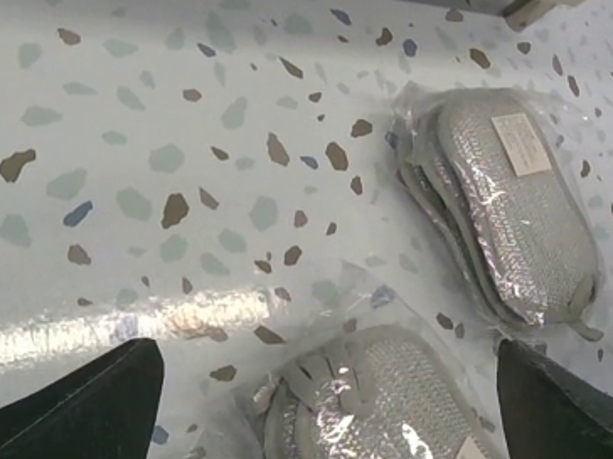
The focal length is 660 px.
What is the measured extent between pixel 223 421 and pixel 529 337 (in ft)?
0.65

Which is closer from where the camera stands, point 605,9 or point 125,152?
point 125,152

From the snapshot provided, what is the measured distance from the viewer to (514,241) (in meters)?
0.37

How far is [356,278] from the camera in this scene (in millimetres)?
375

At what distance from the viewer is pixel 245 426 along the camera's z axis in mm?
316

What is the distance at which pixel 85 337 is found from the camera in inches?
11.60

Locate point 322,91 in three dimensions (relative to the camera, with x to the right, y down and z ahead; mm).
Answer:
(10, -85, 407)

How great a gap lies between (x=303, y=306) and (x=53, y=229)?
0.13 metres

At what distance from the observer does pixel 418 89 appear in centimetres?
45.2

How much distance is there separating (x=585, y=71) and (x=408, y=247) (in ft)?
0.96

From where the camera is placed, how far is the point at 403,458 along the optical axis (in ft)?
0.93

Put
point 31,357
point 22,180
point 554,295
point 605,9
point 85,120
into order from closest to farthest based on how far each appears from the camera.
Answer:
point 31,357, point 22,180, point 85,120, point 554,295, point 605,9

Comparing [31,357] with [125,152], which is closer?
[31,357]

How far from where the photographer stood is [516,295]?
1.205ft

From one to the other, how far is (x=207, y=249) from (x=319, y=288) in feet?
0.21

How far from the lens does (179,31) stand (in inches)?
14.56

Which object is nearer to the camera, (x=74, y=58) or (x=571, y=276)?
(x=74, y=58)

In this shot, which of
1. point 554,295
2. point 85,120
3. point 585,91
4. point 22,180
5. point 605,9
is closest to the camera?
point 22,180

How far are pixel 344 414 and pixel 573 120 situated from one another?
37.2 centimetres

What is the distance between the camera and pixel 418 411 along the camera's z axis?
0.30 metres

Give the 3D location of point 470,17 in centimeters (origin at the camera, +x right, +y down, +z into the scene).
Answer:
(12.9, -16.6, 50.8)

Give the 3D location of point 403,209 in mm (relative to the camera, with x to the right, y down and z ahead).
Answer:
(61, -13, 410)

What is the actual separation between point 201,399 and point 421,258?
0.17 meters
